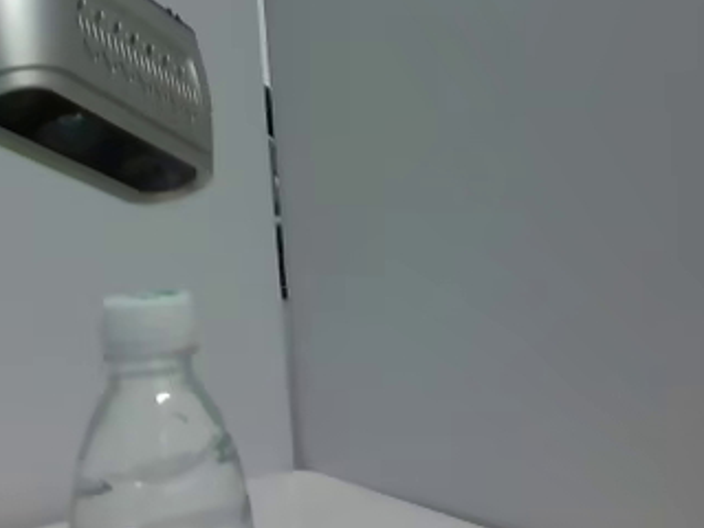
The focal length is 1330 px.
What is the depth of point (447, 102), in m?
0.764
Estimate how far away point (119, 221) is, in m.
0.869
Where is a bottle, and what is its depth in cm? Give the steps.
Pixel: (163, 476)
Edges: (79, 454), (233, 447)
Apparent span = √((233 - 79)² + (454 - 447)²) = 154 px
True span ≈ 5.1 cm
Depth = focal length · true span / apparent span = 1330 · 5.1 / 154 = 44.0 cm
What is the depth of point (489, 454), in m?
0.749
